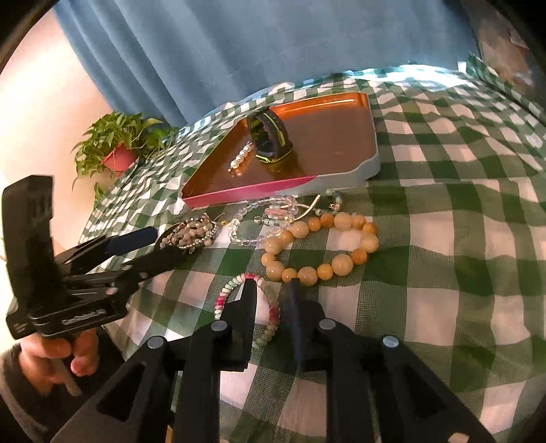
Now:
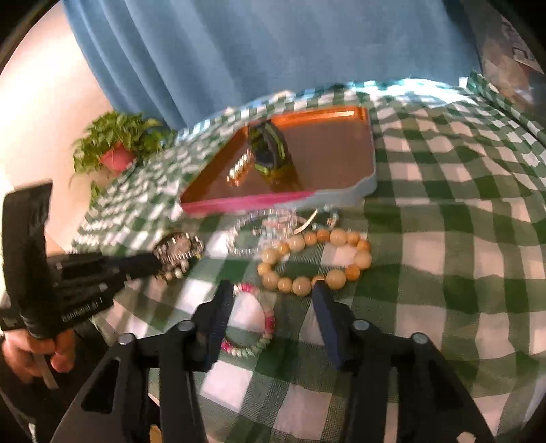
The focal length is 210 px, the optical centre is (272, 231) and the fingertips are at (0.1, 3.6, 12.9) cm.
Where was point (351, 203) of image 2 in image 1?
[354, 186]
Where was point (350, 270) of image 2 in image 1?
[357, 254]
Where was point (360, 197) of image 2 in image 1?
[363, 179]
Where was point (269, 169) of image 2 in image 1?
[270, 157]
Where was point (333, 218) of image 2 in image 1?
[336, 203]
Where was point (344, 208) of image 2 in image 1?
[348, 192]
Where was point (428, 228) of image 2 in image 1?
[435, 209]
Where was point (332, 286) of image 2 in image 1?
[338, 272]
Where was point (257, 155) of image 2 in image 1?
[258, 145]
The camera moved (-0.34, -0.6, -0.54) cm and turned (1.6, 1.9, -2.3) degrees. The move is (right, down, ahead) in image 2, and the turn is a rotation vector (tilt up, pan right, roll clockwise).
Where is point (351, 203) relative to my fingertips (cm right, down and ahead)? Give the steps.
Same point in image 1: (354, 186)
Lens distortion: small
Without the rotation = (354, 186) rotated by (-1.6, -1.9, 2.3) degrees = (347, 196)
Disparity in y = 196 - 203 = -7 px, too small to triangulate
Depth by eye ≈ 16.3 cm
Right of the camera ≈ 6.5 cm
Down from the camera ≈ -2.3 cm
Offset = (right, down, depth) - fingertips = (6.5, -2.3, 16.3) - (0.1, 3.6, 12.9) = (6.4, -5.9, 3.4) cm
Would the fingertips close on that exact spot? no
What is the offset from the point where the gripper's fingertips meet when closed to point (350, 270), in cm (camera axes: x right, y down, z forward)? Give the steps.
Same point in image 1: (357, 254)
Lens distortion: small
Without the rotation = (357, 254) rotated by (-1.6, -1.9, 2.3) degrees = (348, 263)
Disparity in y = 263 - 270 = -7 px, too small to triangulate
Depth by eye ≈ 12.6 cm
Right of the camera ≈ 5.0 cm
Down from the camera ≈ 2.5 cm
Offset = (right, down, depth) - fingertips = (5.0, 2.5, 12.6) - (0.1, 3.6, 12.9) = (4.9, -1.1, -0.3) cm
Would the fingertips close on that exact spot? maybe
